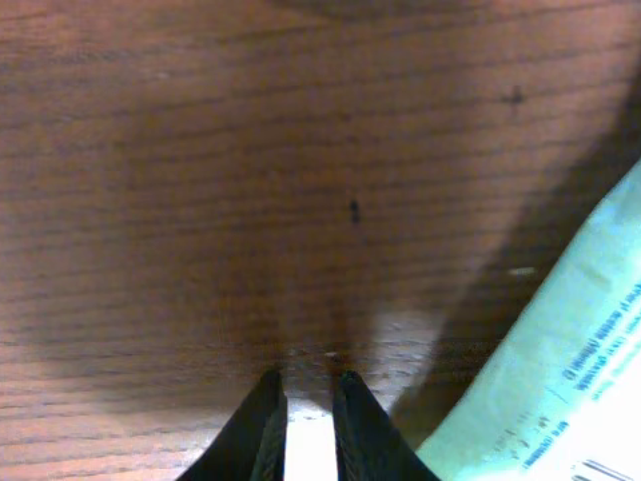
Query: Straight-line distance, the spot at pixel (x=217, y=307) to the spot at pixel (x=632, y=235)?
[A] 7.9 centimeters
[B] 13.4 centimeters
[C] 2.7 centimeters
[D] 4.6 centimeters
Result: [A] 7.9 centimeters
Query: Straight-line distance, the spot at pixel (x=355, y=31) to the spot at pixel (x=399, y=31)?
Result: 0.8 centimeters.
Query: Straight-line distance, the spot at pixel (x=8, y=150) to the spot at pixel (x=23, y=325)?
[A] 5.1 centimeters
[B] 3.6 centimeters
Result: [B] 3.6 centimeters
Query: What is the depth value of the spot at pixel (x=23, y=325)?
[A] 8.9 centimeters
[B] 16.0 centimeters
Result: [A] 8.9 centimeters
